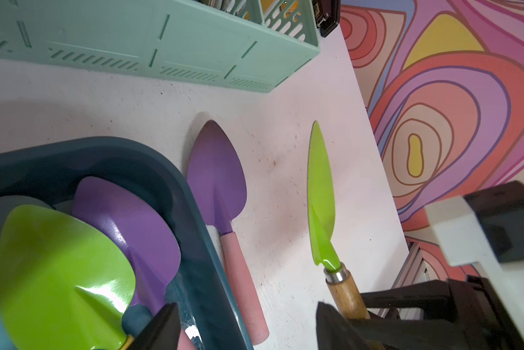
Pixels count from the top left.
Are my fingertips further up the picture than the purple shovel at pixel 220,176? No.
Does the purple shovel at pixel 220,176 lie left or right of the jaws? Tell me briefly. The answer is left.
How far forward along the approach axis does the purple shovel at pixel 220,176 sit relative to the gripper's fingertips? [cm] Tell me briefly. Around 15.9 cm forward.
